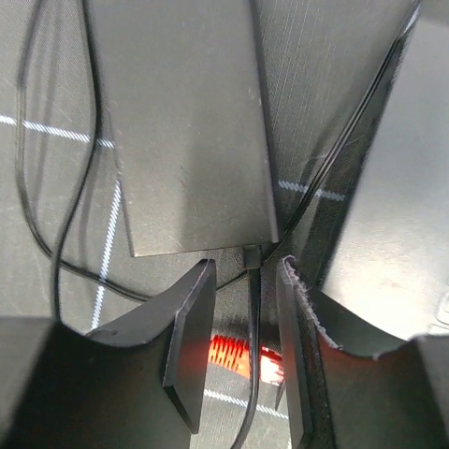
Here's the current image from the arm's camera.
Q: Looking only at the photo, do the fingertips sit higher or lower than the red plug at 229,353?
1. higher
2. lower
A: 1.
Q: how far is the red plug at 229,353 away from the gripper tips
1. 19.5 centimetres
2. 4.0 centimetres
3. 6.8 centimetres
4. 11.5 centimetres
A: 2.
